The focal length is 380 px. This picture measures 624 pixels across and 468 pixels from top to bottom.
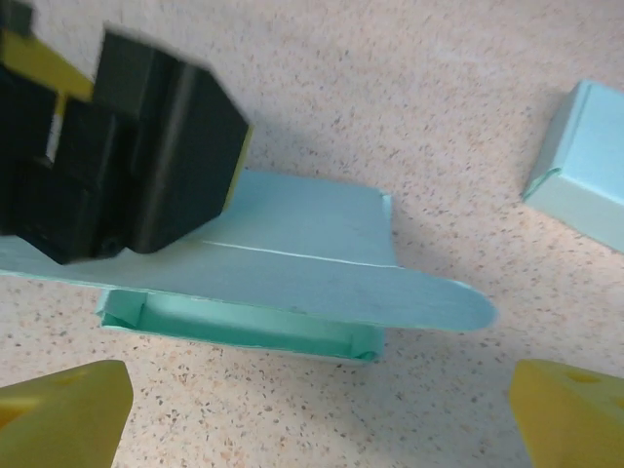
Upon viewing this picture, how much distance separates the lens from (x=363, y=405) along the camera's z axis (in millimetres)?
224

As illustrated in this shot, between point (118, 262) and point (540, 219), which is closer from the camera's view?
point (118, 262)

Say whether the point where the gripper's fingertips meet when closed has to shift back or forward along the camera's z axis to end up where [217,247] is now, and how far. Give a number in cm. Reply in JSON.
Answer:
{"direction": "forward", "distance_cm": 4.7}

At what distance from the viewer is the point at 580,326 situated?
0.826ft

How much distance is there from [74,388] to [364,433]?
18.2cm

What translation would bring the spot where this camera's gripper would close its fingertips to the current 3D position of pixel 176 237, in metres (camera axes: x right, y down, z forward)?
(-0.047, -0.035, 0.035)

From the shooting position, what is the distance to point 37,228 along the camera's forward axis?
0.106 metres

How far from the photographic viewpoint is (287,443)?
0.214m

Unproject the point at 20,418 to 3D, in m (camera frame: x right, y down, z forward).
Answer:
(-0.049, 0.031, 0.064)

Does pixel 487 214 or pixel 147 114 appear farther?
pixel 487 214

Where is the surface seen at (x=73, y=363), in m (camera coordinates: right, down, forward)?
(-0.144, 0.075, 0.227)

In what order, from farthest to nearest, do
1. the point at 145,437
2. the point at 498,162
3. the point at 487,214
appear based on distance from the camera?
the point at 498,162, the point at 487,214, the point at 145,437

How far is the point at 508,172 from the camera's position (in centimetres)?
30.3

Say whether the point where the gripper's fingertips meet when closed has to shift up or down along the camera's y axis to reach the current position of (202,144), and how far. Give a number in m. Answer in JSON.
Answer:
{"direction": "up", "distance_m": 0.064}

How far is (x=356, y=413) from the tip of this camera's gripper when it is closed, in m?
0.148

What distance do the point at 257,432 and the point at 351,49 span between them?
1.073 feet

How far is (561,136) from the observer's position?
0.273 metres

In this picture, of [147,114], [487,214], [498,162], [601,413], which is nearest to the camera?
[601,413]

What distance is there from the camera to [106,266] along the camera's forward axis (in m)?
0.117

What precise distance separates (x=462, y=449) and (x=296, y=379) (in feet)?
0.337

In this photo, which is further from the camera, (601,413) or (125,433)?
(125,433)

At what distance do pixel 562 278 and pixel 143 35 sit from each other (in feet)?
1.331

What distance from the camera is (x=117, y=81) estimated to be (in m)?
0.102

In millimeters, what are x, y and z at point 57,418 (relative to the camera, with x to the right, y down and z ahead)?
(-47, 33, 69)

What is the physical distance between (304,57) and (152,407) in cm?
30.6

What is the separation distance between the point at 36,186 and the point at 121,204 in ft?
0.070

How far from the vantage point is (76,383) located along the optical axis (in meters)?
0.077
